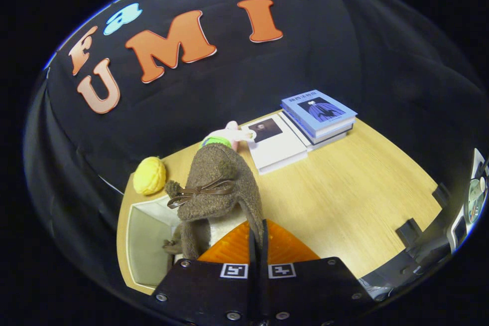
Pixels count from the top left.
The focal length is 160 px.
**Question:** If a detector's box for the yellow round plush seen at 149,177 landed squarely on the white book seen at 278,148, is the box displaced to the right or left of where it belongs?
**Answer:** Right

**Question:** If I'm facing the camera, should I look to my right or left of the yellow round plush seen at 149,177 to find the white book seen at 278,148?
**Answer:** Left

